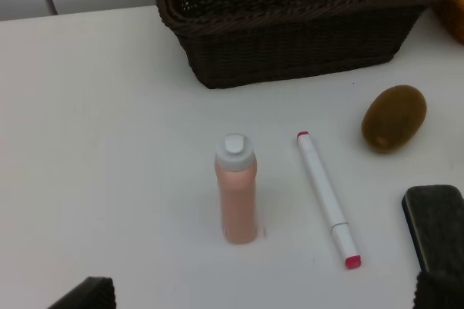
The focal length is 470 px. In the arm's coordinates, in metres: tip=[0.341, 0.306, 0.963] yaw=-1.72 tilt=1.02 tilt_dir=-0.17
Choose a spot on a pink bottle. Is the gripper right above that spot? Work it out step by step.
Pink bottle: at (236, 191)
Going straight down, the gripper lands: below the picture
Error right in the picture ≈ -0.007 m
Error up in the picture ≈ 0.156 m
Picture right, in the arm's axes = (cos(yaw), sin(yaw)) = (cos(-1.72), sin(-1.72)) = (-0.149, -0.989)
Picture up, in the arm's axes = (-sin(yaw), cos(yaw)) = (0.989, -0.149)
Move = error right · picture right + error up · picture up = -0.007 · (-0.149, -0.989) + 0.156 · (0.989, -0.149) = (0.155, -0.016) m
Goal = tip + move = (0.341, 0.306) + (0.155, -0.016) = (0.496, 0.290) m
Distance to move = √(0.155² + (-0.016)²) = 0.156 m
Lined up (within 0.02 m)? 0.156 ≥ 0.02, so no
